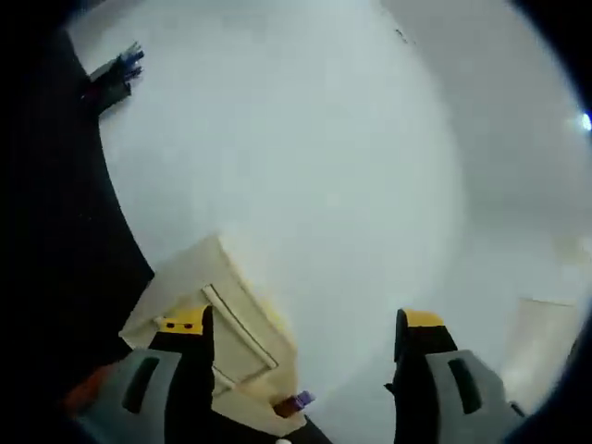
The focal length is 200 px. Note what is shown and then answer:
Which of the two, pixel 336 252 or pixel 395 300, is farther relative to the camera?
pixel 395 300

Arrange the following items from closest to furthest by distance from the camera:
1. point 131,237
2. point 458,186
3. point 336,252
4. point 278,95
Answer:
point 131,237 → point 278,95 → point 336,252 → point 458,186

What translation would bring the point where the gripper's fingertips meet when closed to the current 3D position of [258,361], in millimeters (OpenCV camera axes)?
(-42, 102, 46)

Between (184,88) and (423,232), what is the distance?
2.975ft

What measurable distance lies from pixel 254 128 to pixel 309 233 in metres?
0.26

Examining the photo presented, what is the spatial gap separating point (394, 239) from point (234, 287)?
57.2 centimetres

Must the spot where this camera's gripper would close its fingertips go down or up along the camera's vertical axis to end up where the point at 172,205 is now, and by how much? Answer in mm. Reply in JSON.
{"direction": "up", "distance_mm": 79}

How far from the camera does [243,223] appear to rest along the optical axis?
0.37m

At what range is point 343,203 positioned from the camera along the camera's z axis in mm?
483

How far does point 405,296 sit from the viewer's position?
2.152 ft

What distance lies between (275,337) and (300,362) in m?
0.38

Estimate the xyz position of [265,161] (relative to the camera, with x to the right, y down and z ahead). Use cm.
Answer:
(-7.1, -12.3, 38.3)

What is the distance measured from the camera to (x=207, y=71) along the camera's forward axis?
0.30 meters

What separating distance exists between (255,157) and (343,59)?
1.615ft

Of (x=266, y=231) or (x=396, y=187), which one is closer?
(x=266, y=231)

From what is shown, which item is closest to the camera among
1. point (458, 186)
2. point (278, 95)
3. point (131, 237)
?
point (131, 237)

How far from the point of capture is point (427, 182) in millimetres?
684

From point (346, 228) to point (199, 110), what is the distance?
437mm

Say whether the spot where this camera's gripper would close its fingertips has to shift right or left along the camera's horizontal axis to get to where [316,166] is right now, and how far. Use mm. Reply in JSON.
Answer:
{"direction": "right", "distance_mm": 42}

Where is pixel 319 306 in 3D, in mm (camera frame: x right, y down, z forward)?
(50, 214, 461)

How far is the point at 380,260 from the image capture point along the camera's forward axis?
56.2 centimetres

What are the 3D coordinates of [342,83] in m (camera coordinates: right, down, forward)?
(0.131, -0.420, 0.479)

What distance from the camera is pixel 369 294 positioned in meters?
0.55

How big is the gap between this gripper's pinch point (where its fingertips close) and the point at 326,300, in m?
0.38

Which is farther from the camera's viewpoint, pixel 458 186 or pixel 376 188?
pixel 458 186

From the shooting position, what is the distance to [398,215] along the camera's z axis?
23.51 inches

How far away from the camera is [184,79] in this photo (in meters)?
0.28
